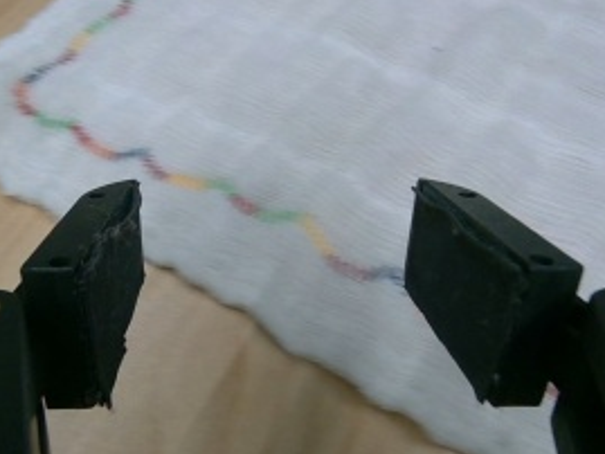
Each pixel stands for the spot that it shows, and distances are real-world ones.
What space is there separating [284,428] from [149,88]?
0.124 m

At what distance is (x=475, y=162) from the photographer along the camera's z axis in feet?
0.528

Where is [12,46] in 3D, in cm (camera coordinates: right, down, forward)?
(-11.6, -7.3, 18.2)

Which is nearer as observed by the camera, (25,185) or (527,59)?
(25,185)

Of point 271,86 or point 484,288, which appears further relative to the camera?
point 271,86

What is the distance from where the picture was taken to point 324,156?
0.161 meters

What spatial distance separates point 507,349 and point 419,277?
1.13 inches

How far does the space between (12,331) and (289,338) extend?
8.3 cm

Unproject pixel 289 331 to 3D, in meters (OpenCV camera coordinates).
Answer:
(-0.004, 0.029, 0.135)

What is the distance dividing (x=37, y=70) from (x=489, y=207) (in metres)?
0.169

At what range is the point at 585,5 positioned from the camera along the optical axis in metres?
0.191

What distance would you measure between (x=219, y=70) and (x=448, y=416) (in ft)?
0.441

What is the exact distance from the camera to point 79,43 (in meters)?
0.182

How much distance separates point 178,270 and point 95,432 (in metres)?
0.049

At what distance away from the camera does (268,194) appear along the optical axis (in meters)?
0.154

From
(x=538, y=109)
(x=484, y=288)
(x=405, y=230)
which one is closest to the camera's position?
(x=484, y=288)

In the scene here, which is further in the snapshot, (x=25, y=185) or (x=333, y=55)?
(x=333, y=55)

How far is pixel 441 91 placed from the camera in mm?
173

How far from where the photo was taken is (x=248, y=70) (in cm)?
17.7

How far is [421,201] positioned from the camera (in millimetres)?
105

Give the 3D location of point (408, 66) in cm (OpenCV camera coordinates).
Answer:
(3.7, -5.7, 17.7)

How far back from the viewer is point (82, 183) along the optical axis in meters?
0.155

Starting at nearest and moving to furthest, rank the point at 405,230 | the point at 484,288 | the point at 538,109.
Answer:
1. the point at 484,288
2. the point at 405,230
3. the point at 538,109
